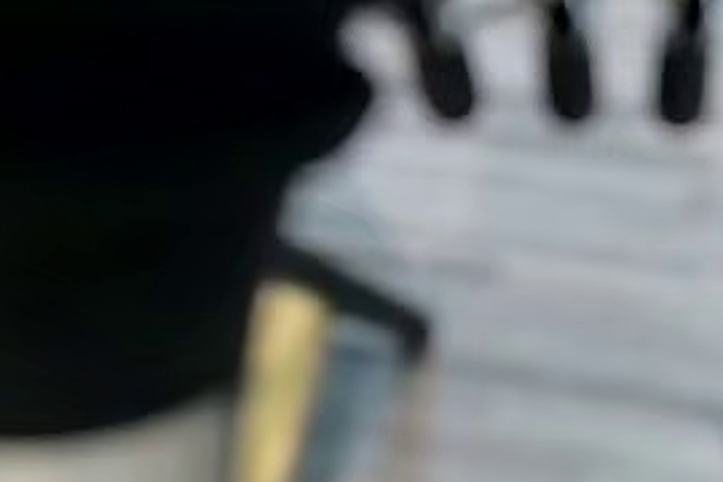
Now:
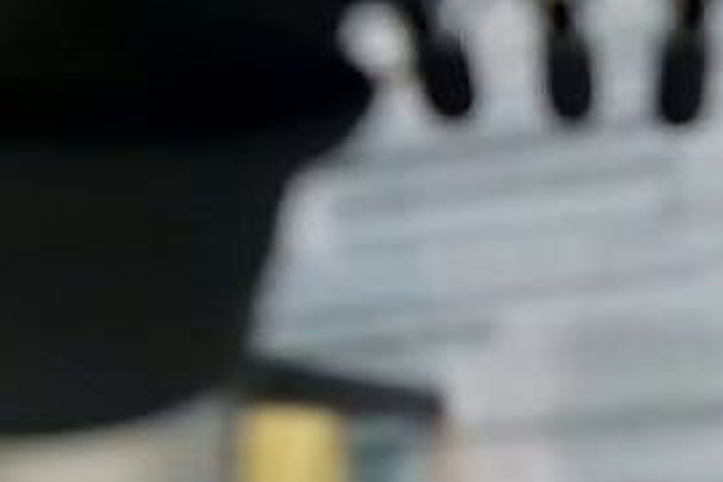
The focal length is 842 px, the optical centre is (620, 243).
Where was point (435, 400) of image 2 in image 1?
[426, 325]
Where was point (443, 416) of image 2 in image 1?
[429, 342]
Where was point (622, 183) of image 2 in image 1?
[652, 171]
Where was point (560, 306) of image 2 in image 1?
[563, 270]
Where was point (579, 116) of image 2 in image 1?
on the gripper
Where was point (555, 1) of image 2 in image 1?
on the gripper
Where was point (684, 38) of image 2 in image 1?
on the gripper
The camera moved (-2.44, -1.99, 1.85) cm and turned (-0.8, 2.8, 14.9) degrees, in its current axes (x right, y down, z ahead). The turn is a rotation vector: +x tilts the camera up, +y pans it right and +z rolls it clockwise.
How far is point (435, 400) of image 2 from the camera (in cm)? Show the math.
In image 1: (426, 325)
Lens distortion: small
Corrected for the turn = (426, 325) rotated by (0.8, -2.8, -14.9) degrees = (409, 367)
Disparity in y = 367 − 400 = -33 px
Pixels from centre = 367 − 243 = 124 px
Depth = (focal length × move down − pixels from centre × move ahead) ÷ disparity = (842 × (-1.99) − 124 × 1.85) ÷ (-33) = (-1675.58 − 229.4) ÷ (-33) = -1904.98 ÷ (-33) = 57.7 cm
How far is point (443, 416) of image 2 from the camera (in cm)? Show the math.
In image 1: (429, 342)
Lens distortion: small
Corrected for the turn = (429, 342) rotated by (0.8, -2.8, -14.9) degrees = (417, 383)
Disparity in y = 383 − 416 = -33 px
Pixels from centre = 383 − 243 = 140 px
Depth = (focal length × move down − pixels from centre × move ahead) ÷ disparity = (842 × (-1.99) − 140 × 1.85) ÷ (-33) = (-1675.58 − 259) ÷ (-33) = -1934.58 ÷ (-33) = 58.6 cm
